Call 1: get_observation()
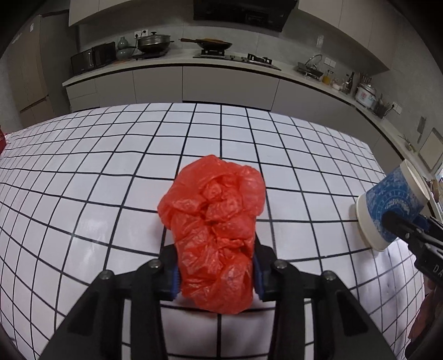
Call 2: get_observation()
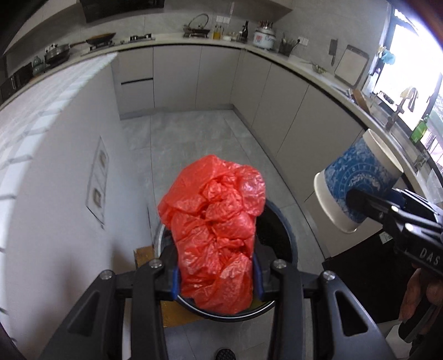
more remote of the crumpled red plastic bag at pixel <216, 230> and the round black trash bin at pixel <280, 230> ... The round black trash bin.
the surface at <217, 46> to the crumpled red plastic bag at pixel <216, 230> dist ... 170.1 cm.
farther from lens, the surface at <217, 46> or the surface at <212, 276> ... The surface at <217, 46>.
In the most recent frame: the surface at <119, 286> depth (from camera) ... 6.2 cm.
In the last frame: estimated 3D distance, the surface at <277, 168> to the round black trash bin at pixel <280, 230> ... 111.2 cm.
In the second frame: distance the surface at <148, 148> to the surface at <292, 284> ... 141.7 cm.
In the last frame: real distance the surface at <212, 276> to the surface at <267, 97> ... 140.4 cm.
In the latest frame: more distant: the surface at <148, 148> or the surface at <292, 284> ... The surface at <148, 148>.
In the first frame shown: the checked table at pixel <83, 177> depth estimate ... 16.1 cm.
